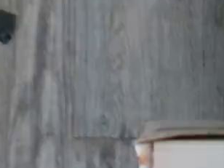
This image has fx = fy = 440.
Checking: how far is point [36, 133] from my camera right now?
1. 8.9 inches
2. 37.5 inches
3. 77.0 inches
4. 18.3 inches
4
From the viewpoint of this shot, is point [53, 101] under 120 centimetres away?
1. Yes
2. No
1
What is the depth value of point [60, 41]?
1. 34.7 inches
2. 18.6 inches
2
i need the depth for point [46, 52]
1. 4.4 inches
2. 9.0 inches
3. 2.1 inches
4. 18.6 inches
4
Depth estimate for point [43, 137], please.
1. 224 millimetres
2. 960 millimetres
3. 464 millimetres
3
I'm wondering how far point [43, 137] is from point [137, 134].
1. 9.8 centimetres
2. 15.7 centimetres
1
